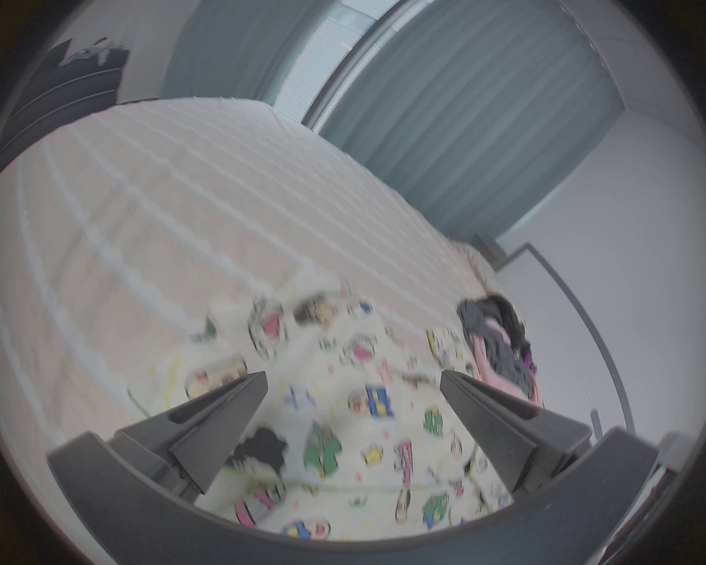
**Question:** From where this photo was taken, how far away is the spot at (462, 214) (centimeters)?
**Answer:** 138.6

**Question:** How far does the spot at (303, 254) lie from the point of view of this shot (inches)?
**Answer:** 10.6

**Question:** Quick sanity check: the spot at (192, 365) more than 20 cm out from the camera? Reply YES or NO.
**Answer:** NO.

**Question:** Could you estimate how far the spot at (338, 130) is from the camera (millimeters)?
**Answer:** 1097

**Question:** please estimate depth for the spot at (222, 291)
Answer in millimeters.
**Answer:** 164

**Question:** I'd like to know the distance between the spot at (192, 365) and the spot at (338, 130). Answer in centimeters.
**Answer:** 148.1

